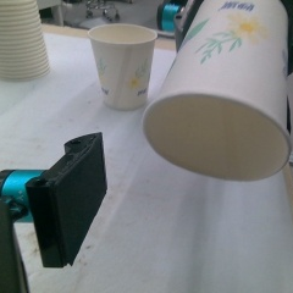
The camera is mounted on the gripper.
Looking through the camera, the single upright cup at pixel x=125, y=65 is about 27 cm away.
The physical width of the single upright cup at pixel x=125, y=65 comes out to 6 cm.
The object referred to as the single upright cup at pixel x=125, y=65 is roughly 10 cm long.
